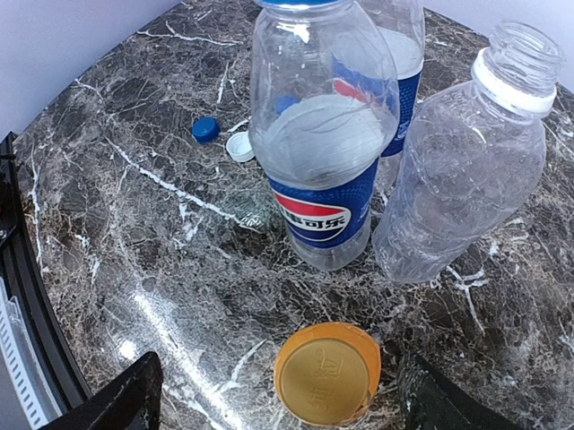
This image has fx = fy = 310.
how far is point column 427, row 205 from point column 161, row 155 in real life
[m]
0.308 m
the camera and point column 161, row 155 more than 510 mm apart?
no
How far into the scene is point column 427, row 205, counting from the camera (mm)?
121 mm
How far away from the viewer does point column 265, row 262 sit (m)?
0.267 m
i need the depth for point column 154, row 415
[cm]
8.2 cm
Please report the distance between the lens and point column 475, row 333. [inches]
8.2 in
